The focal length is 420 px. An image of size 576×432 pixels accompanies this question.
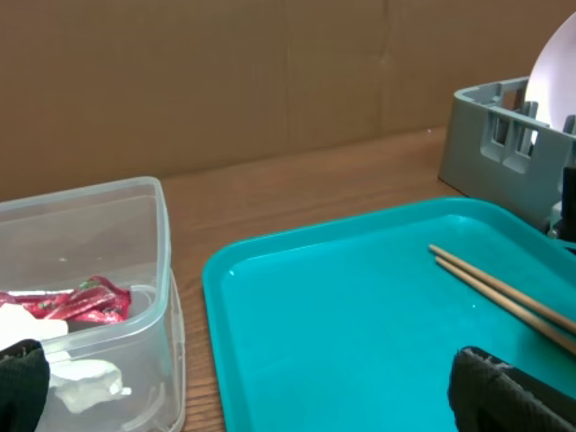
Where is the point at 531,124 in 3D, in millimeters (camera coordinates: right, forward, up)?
(226, 411, 85)

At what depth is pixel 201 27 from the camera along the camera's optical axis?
51.4cm

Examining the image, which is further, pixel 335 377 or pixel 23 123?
pixel 23 123

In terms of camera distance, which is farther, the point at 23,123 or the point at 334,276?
the point at 23,123

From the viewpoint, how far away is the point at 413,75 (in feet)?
2.06

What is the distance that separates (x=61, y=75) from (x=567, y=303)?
57.1cm

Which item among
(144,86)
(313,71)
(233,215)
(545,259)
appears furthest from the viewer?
(313,71)

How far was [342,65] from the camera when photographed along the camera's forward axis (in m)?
0.59

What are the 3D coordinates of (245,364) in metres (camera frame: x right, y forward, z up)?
(-0.031, 0.302, -0.107)

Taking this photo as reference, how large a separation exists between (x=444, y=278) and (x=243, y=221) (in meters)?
0.21

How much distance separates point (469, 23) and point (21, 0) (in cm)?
58.2

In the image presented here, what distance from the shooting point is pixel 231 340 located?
32.1 centimetres

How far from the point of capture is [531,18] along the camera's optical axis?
2.091 feet

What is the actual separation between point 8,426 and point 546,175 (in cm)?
44.2

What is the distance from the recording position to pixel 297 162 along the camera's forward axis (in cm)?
60.1

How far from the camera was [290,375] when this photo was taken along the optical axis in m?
0.29

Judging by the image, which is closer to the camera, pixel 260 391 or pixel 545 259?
pixel 260 391

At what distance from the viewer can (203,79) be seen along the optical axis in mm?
545

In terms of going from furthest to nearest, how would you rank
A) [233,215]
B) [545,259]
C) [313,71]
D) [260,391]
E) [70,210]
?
[313,71] → [233,215] → [545,259] → [70,210] → [260,391]

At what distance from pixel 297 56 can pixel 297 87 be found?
4.1 cm

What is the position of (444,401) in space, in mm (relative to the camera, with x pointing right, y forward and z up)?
(97, 271, -116)

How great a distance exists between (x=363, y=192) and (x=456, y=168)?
0.367ft

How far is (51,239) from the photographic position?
1.106ft
